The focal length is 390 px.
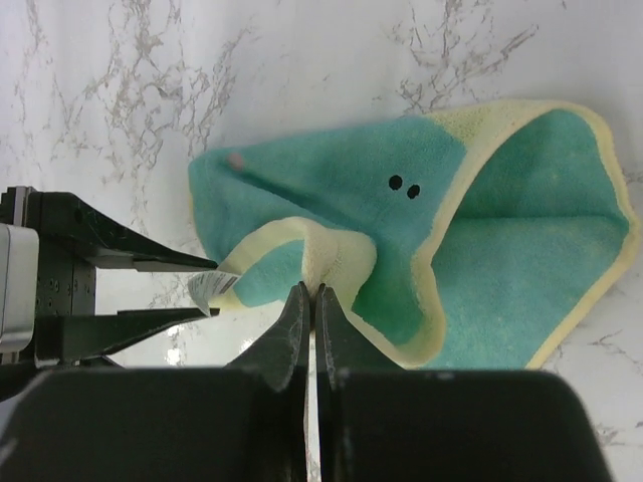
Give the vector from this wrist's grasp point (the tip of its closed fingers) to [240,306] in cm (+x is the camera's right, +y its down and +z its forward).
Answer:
(-5.4, 2.5, 12.8)

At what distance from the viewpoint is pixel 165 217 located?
1.155 ft

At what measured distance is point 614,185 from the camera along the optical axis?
178mm

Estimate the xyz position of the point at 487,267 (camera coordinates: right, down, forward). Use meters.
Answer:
(0.091, 0.014, 0.213)

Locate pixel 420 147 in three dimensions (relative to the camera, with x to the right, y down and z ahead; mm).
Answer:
(56, -53, 218)

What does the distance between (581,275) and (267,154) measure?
0.195m

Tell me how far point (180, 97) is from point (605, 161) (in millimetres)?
291

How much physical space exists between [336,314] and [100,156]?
36.4 centimetres

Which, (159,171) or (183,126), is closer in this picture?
(183,126)

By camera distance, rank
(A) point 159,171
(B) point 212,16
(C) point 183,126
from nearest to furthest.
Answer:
(B) point 212,16 < (C) point 183,126 < (A) point 159,171

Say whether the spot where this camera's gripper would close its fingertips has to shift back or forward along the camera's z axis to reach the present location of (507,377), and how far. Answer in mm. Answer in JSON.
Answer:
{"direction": "back", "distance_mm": 115}

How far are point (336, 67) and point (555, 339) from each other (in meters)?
0.201

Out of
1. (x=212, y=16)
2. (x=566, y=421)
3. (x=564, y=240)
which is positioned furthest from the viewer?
(x=212, y=16)

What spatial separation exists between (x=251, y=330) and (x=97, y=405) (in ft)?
0.990

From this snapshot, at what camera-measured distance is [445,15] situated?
209mm

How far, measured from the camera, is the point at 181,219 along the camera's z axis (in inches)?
13.47

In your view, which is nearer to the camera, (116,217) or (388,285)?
(388,285)

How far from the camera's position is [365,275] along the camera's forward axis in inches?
7.92

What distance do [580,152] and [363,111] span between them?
11.9 centimetres

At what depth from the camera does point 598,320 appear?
0.660 feet

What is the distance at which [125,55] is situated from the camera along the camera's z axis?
1.111ft

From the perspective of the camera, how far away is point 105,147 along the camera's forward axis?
376mm

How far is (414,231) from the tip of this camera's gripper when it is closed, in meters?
0.092

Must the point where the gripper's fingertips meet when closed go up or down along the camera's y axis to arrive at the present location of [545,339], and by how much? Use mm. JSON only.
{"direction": "down", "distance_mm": 31}

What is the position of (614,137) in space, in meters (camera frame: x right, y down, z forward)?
(0.139, -0.050, 0.184)

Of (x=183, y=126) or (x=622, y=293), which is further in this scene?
(x=183, y=126)

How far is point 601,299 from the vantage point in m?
0.199
